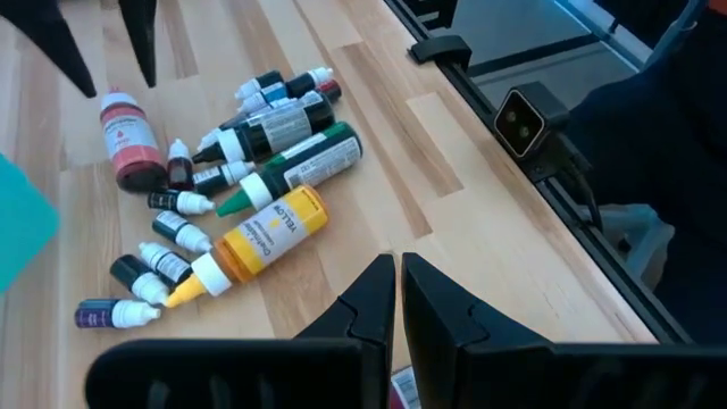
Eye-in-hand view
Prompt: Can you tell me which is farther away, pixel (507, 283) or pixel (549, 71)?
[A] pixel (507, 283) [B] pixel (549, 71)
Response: [B]

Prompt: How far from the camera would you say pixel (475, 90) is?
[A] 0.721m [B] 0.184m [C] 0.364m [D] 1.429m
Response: [C]

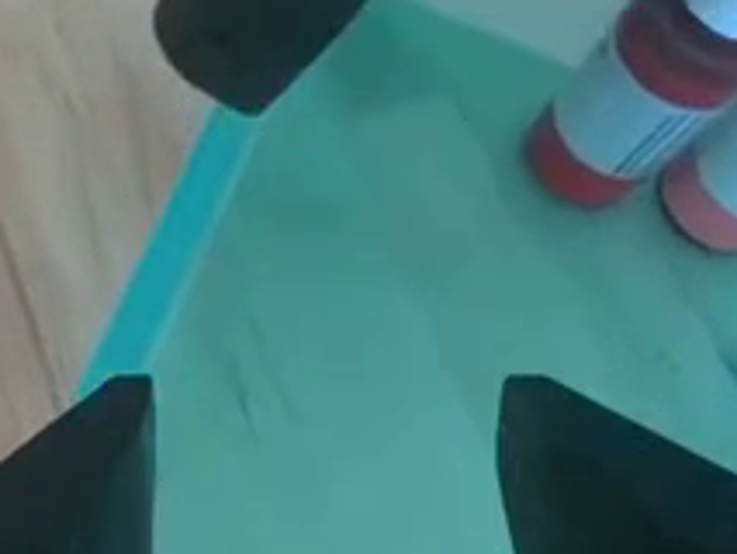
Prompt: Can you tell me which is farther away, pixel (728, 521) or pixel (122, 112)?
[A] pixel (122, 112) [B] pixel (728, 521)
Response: [A]

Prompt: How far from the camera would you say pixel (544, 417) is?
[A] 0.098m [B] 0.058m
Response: [A]

